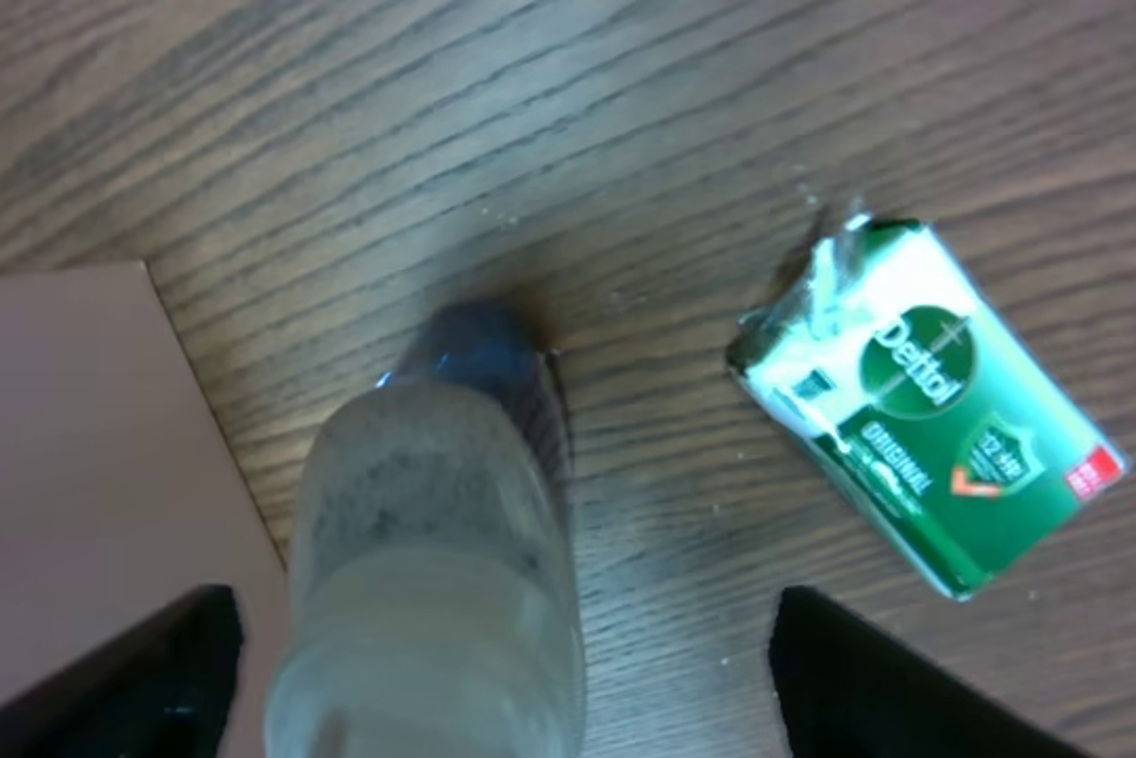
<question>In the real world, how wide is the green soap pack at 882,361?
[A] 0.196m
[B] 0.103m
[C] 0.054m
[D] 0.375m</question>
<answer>C</answer>
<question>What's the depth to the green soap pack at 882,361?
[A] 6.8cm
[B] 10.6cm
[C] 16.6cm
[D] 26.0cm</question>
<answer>C</answer>
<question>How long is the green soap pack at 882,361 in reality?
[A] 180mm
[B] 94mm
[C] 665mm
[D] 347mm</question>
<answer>B</answer>
